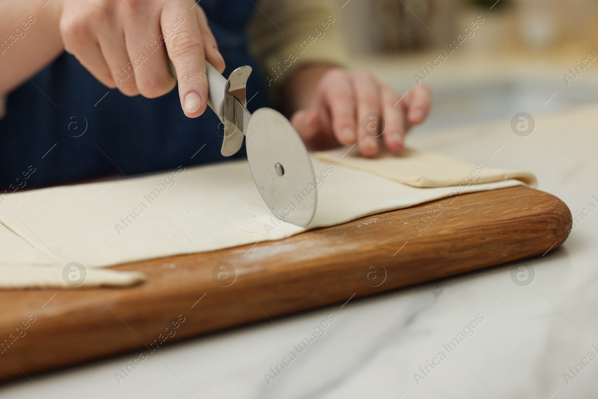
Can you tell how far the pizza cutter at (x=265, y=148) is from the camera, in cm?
37.8

